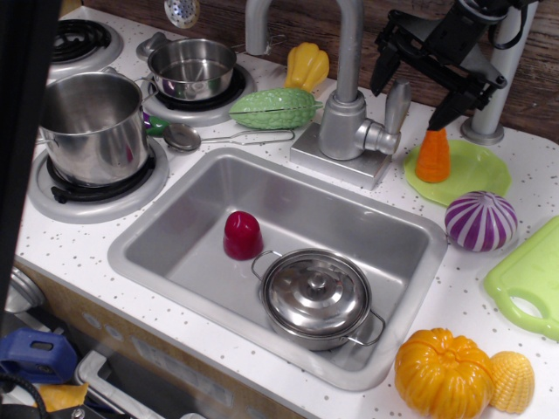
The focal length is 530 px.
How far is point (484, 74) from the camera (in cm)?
39.9
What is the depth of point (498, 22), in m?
0.361
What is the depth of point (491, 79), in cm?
39.8
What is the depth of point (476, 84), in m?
0.408
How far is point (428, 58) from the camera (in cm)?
41.9
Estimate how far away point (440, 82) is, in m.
0.423
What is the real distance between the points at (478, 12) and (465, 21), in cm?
1.4
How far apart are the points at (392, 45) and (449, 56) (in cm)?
4.4
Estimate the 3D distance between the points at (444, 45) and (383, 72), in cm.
5.5
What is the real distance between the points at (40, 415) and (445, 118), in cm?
35.4
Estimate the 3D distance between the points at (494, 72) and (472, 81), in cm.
1.6
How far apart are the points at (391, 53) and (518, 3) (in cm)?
9.7
